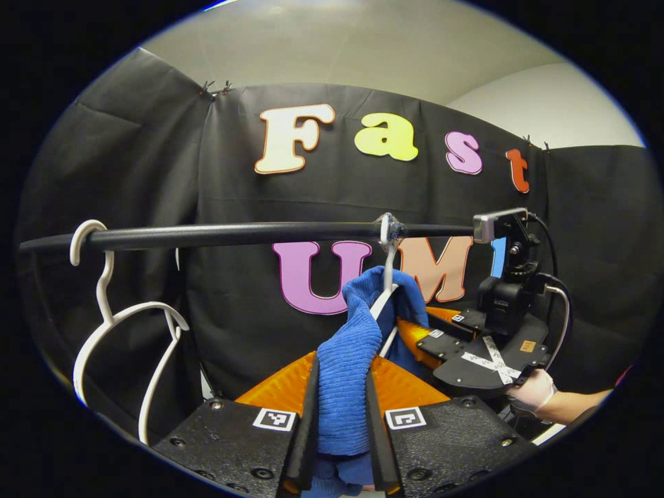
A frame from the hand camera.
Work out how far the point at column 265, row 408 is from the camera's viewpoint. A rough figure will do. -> 0.06 m
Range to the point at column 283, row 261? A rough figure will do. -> 0.65 m
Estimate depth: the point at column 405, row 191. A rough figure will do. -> 0.68 m
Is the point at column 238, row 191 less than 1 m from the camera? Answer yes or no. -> Yes
